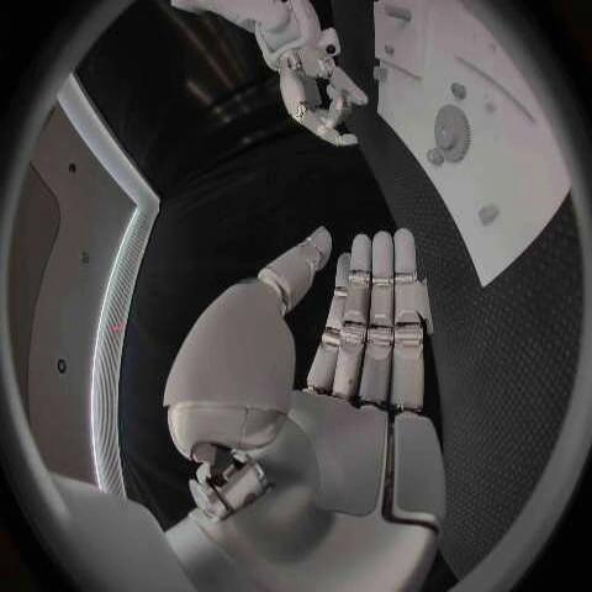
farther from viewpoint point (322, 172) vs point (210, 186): point (210, 186)
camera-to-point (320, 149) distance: 1.061 m
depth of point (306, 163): 1.021 m
